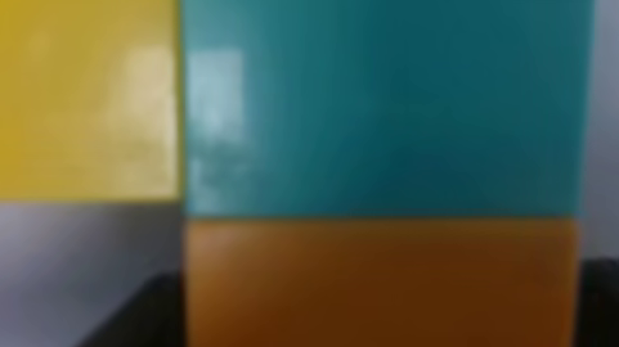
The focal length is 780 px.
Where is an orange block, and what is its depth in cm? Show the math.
Pixel: (382, 314)
Endpoints: (187, 317), (573, 317)
Apparent size = 573 - 187 = 386 px
Physical size ≈ 4.6 cm
Distance from the camera = focal length * physical size / apparent size = 780 * 4.6 / 386 = 9.3 cm
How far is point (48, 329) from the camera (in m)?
0.123
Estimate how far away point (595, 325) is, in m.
0.110
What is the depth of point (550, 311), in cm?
9.4
